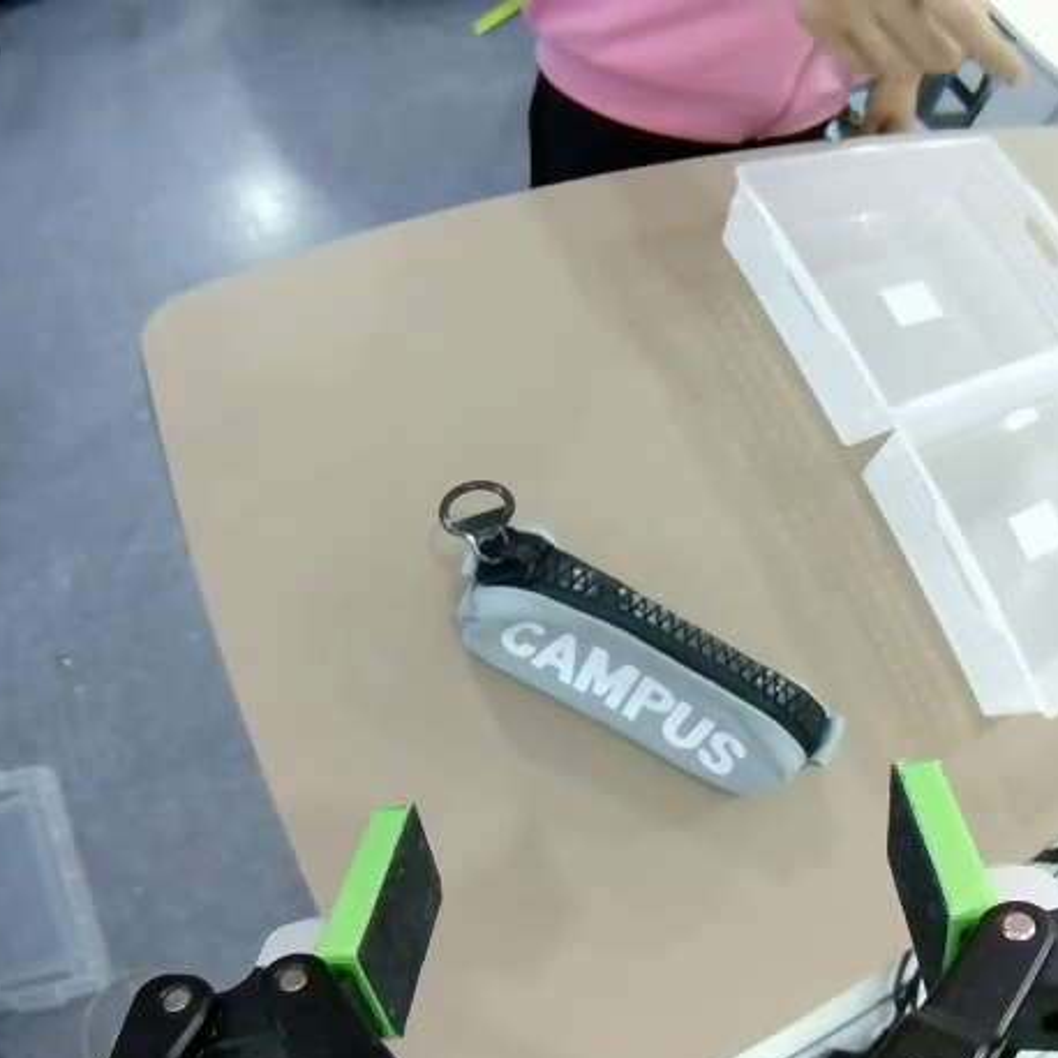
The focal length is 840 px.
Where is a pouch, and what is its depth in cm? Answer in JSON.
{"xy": [638, 671], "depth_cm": 43.7}
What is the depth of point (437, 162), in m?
1.713
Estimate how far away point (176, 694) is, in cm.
128.6
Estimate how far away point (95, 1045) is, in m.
1.065
